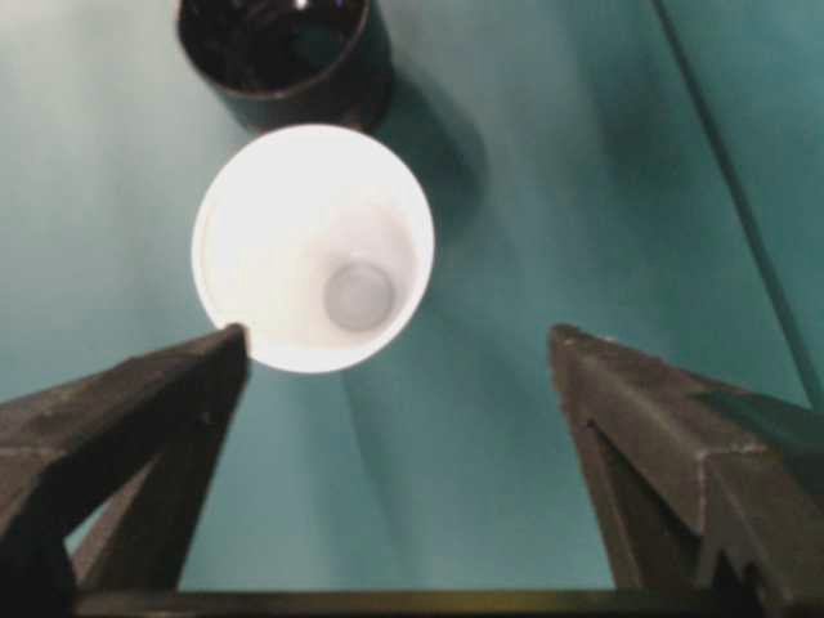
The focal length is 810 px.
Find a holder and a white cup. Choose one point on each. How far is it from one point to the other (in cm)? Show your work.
Holder: pixel (286, 58), depth: about 33.7 cm
White cup: pixel (312, 249), depth: about 31.3 cm
Gap across the image: about 8.5 cm
Depth gap = 33.7 - 31.3 = 2.4 cm
Straight-line distance = sqrt(gap across the image^2 + depth gap^2) = sqrt(8.5^2 + 2.4^2) = 8.8 cm
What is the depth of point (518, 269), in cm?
31.9
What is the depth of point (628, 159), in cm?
32.2
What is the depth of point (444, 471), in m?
0.31
